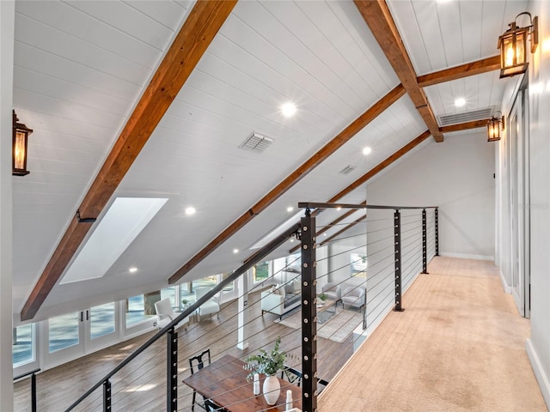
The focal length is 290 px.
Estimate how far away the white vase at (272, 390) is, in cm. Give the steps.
Edges: (272, 375), (271, 405)
Actual span ~ 37.4 cm
Apparent span = sqrt((272 - 271)**2 + (405 - 375)**2) = 30 px
Distance from the camera = focal length * actual span / apparent span = 290 * 37.4 / 30 = 361.5 cm
